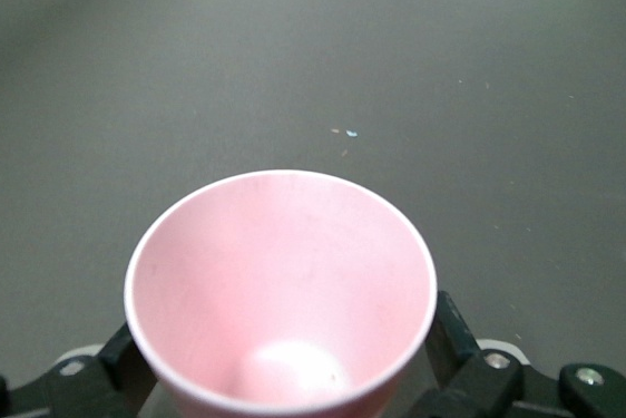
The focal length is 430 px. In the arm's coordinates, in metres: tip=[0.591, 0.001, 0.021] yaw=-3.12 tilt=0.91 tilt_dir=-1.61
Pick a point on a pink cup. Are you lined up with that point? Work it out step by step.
Pink cup: pixel (282, 287)
Spot straight below the gripper: (301, 321)
Error right in the image ≈ -0.008 m
Error up in the image ≈ 0.005 m
Image right, in the arm's axes = (cos(yaw), sin(yaw)) = (cos(-3.12), sin(-3.12)) = (-1.000, -0.022)
Image up, in the arm's axes = (-sin(yaw), cos(yaw)) = (0.022, -1.000)
Move = error right × image right + error up × image up = -0.008 × (-1.000, -0.022) + 0.005 × (0.022, -1.000) = (0.008, -0.005) m
Goal = tip + move = (0.591, 0.001) + (0.008, -0.005) = (0.599, -0.004) m
Distance to move = √(0.008² + (-0.005)²) = 0.009 m
Lined up (within 0.02 m)? 0.009 < 0.02, so yes
